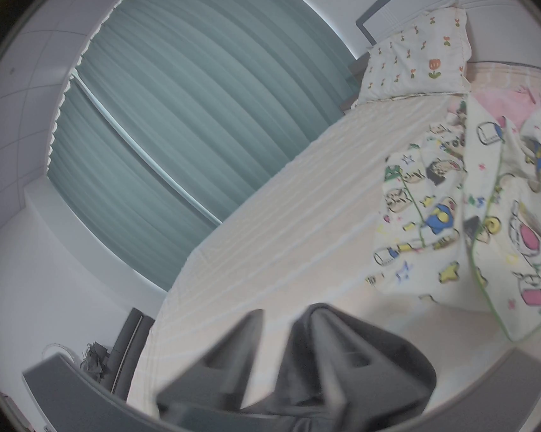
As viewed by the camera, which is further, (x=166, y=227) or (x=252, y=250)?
(x=166, y=227)

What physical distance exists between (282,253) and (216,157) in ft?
3.836

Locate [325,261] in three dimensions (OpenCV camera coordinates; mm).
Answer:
(89, 74, 252)

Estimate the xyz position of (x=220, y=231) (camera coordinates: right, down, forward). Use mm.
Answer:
(-308, 97, 991)

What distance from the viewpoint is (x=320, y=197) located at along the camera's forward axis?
1.349 feet

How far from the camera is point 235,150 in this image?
1251 mm

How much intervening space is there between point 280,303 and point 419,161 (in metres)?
0.345

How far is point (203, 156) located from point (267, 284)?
1.259 metres

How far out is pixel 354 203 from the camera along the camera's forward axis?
0.973ft

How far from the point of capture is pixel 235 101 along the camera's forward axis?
1.075m

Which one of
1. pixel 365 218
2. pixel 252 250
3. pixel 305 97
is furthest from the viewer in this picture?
pixel 305 97

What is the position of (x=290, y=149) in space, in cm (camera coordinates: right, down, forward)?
(15.4, -53.1, 124.7)

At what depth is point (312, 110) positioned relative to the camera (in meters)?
1.105

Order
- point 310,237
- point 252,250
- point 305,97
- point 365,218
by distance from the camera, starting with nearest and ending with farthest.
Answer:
point 365,218, point 310,237, point 252,250, point 305,97

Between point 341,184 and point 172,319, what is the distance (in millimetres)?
831

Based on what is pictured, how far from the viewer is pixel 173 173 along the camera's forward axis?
1.319 metres

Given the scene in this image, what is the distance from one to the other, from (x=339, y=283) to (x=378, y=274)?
0.062 m

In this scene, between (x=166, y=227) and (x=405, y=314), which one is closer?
(x=405, y=314)

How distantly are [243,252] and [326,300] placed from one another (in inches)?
14.37

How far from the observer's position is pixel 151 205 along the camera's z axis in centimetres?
145.9

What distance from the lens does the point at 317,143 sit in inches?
32.50

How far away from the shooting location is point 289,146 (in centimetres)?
123.8

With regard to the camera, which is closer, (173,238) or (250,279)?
(250,279)
